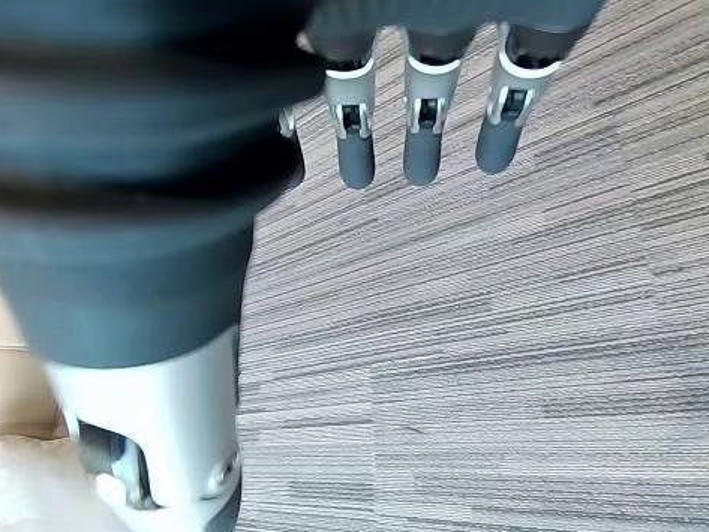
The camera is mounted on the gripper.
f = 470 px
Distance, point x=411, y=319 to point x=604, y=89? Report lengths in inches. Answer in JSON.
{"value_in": 17.0}
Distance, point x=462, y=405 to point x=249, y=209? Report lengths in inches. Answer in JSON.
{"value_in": 27.3}
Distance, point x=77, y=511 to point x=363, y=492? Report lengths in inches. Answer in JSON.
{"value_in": 25.6}
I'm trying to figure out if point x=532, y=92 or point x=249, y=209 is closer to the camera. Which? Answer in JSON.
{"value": "point x=249, y=209"}
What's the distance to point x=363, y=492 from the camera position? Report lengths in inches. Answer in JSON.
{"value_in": 30.2}
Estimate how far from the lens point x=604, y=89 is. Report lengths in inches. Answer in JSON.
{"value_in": 26.5}
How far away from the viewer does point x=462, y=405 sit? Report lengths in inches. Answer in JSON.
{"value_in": 27.5}
